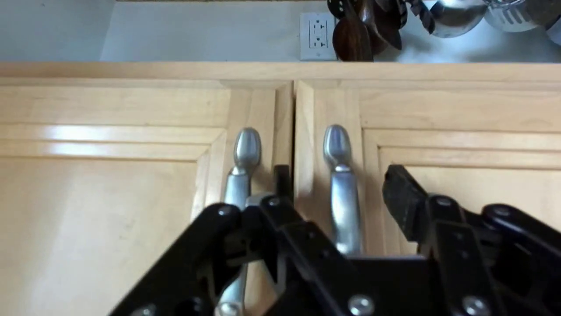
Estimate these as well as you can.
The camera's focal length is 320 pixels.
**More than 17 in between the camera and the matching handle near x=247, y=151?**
No

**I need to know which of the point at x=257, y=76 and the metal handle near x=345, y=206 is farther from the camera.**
The point at x=257, y=76

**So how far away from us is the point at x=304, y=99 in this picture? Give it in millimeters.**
About 196 mm

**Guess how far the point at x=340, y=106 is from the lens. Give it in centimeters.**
About 19.2 cm

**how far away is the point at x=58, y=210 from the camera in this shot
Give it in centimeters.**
About 18.8 cm

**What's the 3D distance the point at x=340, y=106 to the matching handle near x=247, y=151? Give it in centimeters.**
About 6.2 cm

